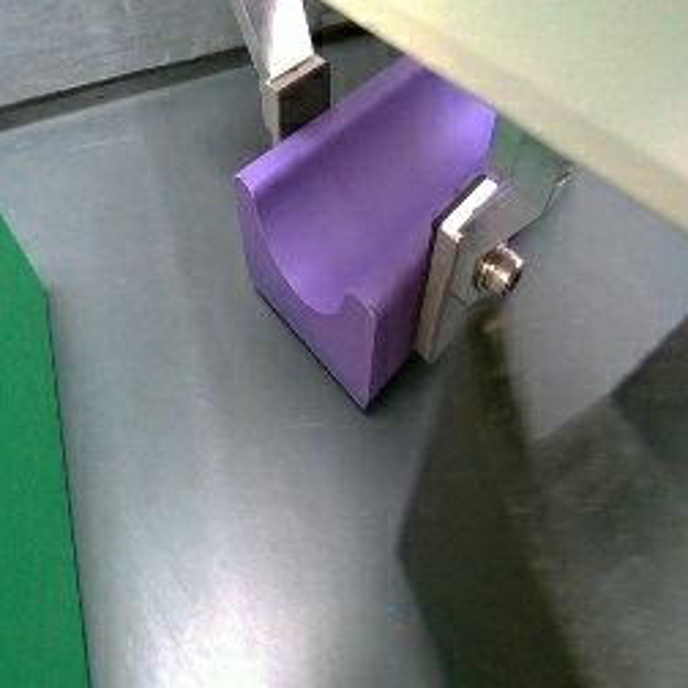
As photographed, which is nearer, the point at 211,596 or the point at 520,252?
the point at 211,596

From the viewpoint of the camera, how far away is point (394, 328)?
0.123m

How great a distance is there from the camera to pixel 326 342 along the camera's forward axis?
136 mm

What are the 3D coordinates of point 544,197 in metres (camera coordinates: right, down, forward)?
(0.045, -0.024, 0.096)

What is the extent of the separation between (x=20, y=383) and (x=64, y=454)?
0.023 metres

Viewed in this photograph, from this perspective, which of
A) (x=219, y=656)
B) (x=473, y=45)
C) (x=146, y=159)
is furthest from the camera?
(x=146, y=159)

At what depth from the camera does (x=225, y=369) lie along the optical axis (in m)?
0.142

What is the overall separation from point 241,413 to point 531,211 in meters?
0.092

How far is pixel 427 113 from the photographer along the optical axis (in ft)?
0.580

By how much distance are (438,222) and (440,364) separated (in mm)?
45

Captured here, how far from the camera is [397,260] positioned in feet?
0.393

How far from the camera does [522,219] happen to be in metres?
0.101

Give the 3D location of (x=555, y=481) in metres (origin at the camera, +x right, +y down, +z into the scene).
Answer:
(0.059, 0.029, 0.120)

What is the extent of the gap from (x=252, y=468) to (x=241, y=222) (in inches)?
2.53

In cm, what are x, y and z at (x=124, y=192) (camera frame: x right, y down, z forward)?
(-9.6, -4.9, 18.3)

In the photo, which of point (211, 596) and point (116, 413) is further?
point (116, 413)

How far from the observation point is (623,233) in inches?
7.04

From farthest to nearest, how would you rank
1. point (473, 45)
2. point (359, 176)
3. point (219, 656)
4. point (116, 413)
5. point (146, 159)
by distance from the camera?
point (146, 159), point (359, 176), point (116, 413), point (219, 656), point (473, 45)

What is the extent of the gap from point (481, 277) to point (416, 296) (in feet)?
0.065

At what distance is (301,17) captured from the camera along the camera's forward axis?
0.141 metres

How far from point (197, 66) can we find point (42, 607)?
205 millimetres

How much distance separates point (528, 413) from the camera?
0.452 feet

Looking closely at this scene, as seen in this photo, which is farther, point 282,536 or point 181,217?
point 181,217
